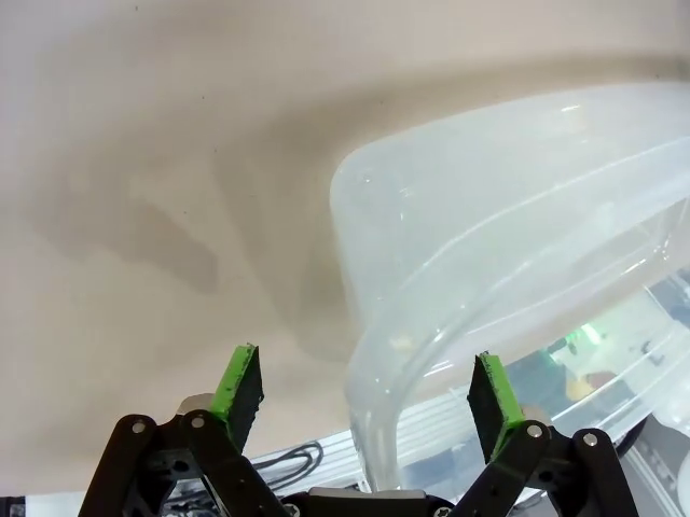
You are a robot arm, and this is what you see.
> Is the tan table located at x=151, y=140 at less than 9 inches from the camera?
yes
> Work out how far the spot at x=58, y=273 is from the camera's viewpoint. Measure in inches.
Roughly 5.3 inches.
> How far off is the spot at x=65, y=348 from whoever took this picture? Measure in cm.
It's 15.5 centimeters away.
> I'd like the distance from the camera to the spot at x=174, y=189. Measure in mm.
132 millimeters, roughly.
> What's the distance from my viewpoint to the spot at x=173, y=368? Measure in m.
The spot at x=173, y=368 sits about 0.183 meters away.
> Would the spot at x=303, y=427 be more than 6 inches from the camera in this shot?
yes
